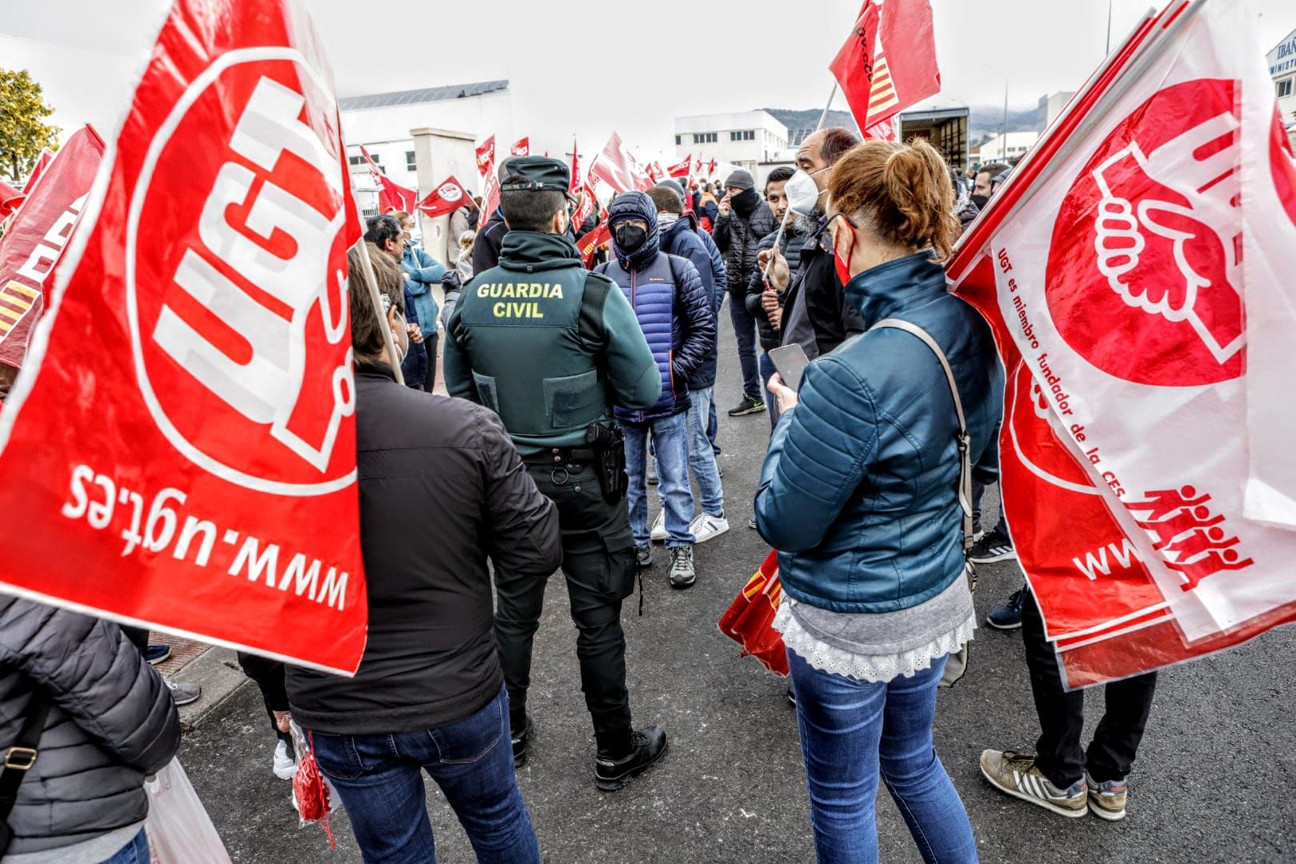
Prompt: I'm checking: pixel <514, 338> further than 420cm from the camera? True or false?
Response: false

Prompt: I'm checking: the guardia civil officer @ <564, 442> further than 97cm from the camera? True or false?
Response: true

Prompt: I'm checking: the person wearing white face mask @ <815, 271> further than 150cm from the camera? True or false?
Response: true

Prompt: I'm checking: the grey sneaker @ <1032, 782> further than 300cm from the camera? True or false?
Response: false

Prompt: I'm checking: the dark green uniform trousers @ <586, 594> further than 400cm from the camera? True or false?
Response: false

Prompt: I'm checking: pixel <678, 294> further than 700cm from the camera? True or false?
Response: false

